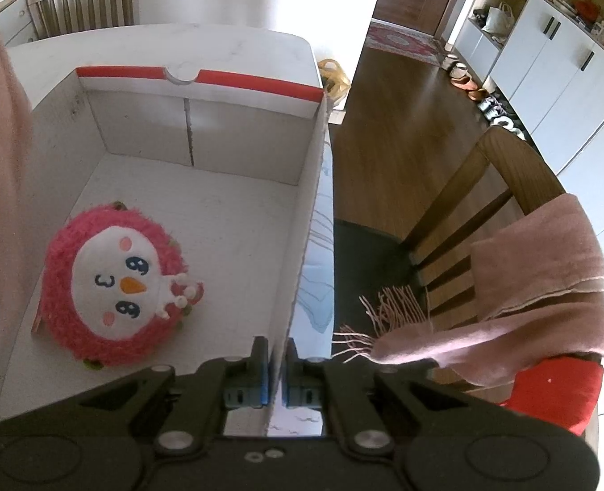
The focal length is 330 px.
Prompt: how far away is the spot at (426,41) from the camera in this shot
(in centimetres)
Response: about 223.8cm

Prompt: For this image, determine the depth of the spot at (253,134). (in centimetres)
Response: about 24.5cm

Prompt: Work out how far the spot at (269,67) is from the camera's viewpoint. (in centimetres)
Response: about 39.4cm

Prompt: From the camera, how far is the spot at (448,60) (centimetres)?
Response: about 202.1cm

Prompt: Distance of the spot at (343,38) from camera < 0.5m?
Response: no

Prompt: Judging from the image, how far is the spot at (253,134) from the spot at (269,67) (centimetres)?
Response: about 21.1cm

